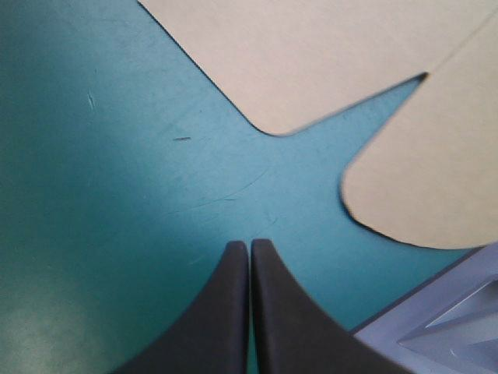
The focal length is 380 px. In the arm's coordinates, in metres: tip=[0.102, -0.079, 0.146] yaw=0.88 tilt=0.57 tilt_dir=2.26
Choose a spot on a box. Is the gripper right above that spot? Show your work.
Box: at (421, 188)
Where the gripper would land: (232, 260)
Offset right in the picture ≈ 0.103 m
Offset up in the picture ≈ 0.035 m
Picture right, in the arm's axes = (cos(yaw), sin(yaw)) = (cos(0.88), sin(0.88)) = (0.637, 0.771)
Picture up, in the arm's axes = (-sin(yaw), cos(yaw)) = (-0.771, 0.637)
Move = offset right × picture right + offset up × picture up = 0.103 × (0.637, 0.771) + 0.035 × (-0.771, 0.637) = (0.039, 0.102) m
Target = tip + move = (0.102, -0.079) + (0.039, 0.102) = (0.141, 0.023) m
Length of the move = √(0.039² + 0.102²) = 0.109 m
Lined up (within 0.02 m)? 0.109 ≥ 0.02, so no
